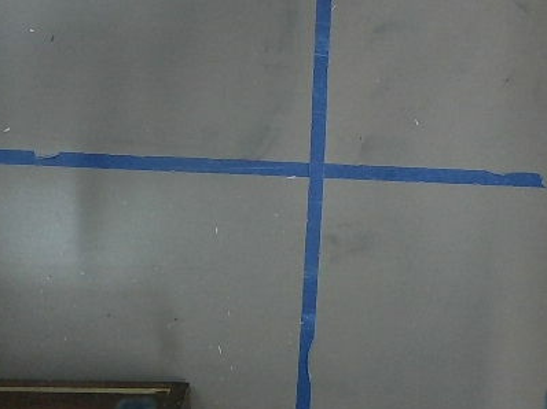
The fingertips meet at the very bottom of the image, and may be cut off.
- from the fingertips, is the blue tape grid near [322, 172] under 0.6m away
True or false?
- True.
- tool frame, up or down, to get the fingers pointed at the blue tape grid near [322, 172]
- Up.
